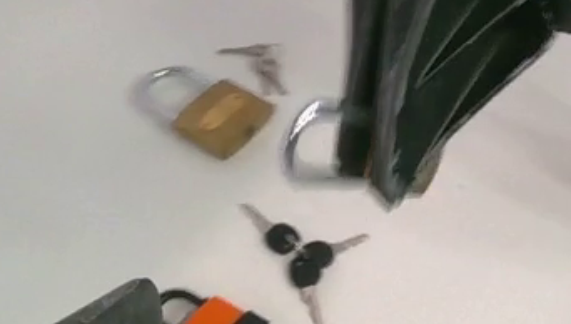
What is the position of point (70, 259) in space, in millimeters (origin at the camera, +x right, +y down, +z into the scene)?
(-137, 64, 483)

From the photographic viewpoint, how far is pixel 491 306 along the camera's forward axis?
1.581 ft

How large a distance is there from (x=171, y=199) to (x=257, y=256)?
7.7cm

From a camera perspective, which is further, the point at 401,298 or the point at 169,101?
the point at 169,101

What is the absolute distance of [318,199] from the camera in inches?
21.03

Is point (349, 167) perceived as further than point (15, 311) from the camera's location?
No

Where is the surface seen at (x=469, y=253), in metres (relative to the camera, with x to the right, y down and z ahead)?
(0.136, 0.067, 0.512)

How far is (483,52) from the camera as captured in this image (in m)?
0.228

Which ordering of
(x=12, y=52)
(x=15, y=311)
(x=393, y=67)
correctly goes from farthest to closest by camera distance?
1. (x=12, y=52)
2. (x=15, y=311)
3. (x=393, y=67)

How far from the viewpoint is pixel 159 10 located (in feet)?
2.184

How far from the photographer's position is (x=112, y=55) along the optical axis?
0.619 m

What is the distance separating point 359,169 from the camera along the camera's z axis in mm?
231

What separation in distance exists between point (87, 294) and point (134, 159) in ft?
0.384

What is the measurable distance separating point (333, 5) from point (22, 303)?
1.296ft

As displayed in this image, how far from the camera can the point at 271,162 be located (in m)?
0.556

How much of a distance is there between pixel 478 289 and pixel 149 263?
0.740 ft

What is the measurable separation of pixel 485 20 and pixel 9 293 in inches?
14.03

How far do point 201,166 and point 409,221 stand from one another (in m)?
0.160

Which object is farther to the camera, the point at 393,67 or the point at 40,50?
the point at 40,50

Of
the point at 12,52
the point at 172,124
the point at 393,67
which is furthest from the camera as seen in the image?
the point at 12,52

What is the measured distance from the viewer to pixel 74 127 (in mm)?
561

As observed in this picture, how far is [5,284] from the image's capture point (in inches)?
18.39

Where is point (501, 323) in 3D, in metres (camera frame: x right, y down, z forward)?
(0.149, 0.111, 0.474)
